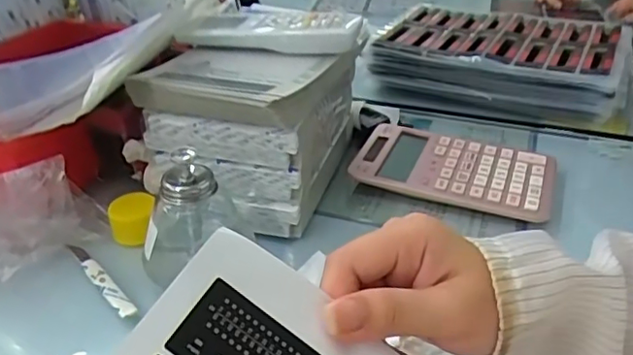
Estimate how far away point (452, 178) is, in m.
0.532
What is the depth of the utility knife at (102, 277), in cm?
43.7
